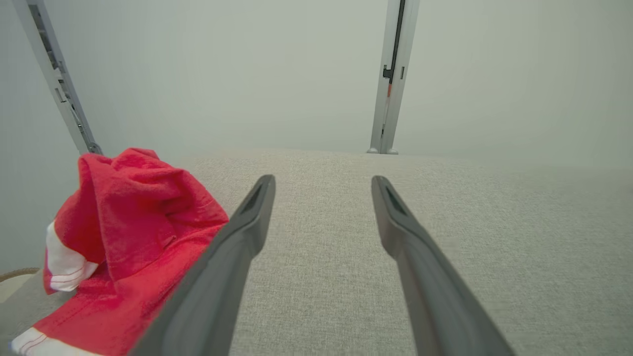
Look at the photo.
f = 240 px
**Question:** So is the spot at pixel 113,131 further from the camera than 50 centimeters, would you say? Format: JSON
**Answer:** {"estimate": true}

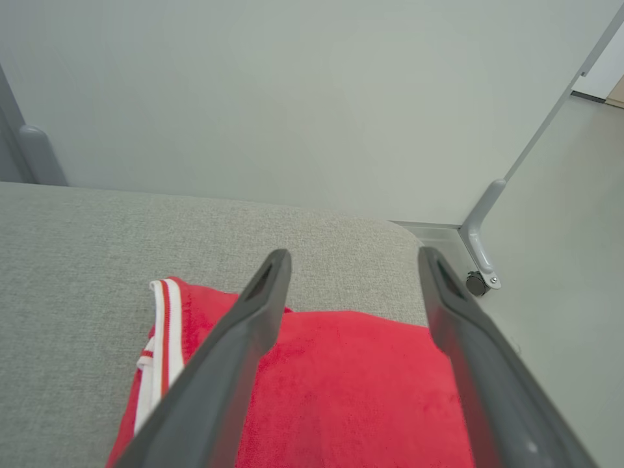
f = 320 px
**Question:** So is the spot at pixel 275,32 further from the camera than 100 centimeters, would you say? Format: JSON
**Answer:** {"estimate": false}

